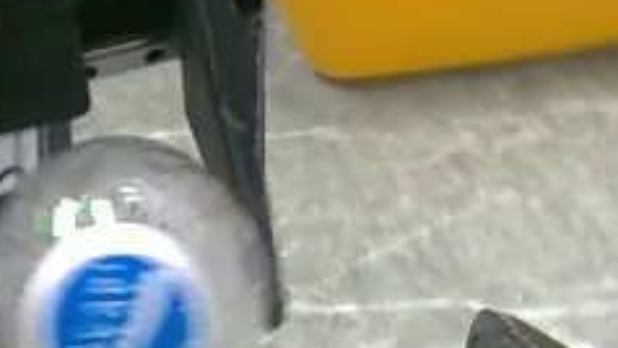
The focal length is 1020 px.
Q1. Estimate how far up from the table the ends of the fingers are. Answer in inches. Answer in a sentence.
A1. To bring its tips level with the table, the hand must descend 14.7 in.

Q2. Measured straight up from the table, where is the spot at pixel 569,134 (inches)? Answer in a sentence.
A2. Relative to the table, the height of the spot at pixel 569,134 is 0.0 in.

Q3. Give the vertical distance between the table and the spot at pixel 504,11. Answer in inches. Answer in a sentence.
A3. The spot at pixel 504,11 is 2.3 in above the table.

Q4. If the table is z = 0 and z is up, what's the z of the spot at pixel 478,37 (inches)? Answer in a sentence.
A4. Relative to the table, the height of the spot at pixel 478,37 is 1.6 in.

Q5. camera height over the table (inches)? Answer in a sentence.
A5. The lens's height over the table is 19.5 in.

